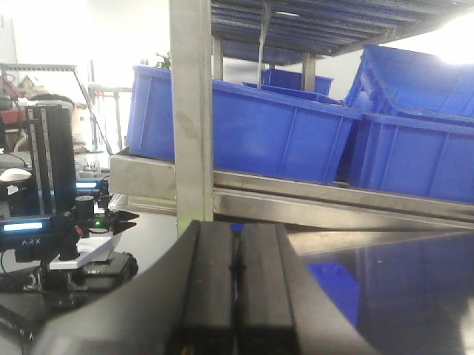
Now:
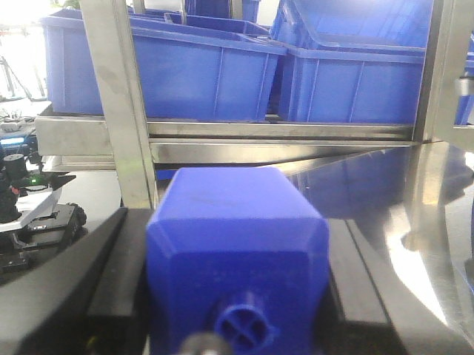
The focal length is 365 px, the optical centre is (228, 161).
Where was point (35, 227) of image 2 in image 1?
[90, 271]
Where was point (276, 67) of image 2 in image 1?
[349, 132]
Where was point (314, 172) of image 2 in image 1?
[386, 246]
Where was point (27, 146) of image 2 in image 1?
[98, 191]
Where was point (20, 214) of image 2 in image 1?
[79, 254]
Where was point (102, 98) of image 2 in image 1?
[175, 142]
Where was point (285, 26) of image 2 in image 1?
[361, 95]
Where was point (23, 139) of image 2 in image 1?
[95, 184]
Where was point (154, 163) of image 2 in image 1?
[214, 213]
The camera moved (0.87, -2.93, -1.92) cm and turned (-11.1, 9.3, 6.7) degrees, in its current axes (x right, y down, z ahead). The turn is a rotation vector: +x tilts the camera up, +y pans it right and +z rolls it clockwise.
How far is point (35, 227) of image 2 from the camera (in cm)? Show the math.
Same point in image 1: (90, 271)
Lens distortion: small
Corrected for the turn = (90, 271) rotated by (11.1, -9.3, -6.7) degrees = (36, 222)
Shift in y = 222 - 227 = -5 px, too small to triangulate
Estimated depth ≈ 163.0 cm
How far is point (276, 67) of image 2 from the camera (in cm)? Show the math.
Same point in image 1: (349, 132)
Lens distortion: small
Corrected for the turn = (349, 132) rotated by (11.1, -9.3, -6.7) degrees = (281, 51)
Shift in y = 51 - 67 = -16 px
Pixels from centre = 51 - 161 = -110 px
Depth = (focal length * move down - pixels from centre * move ahead) / shift = (365 * (-2.93) - (-110) * (-1.92)) / (-16) = (-1069.45 - 211.2) / (-16) = -1280.65 / (-16) = 80.0 cm
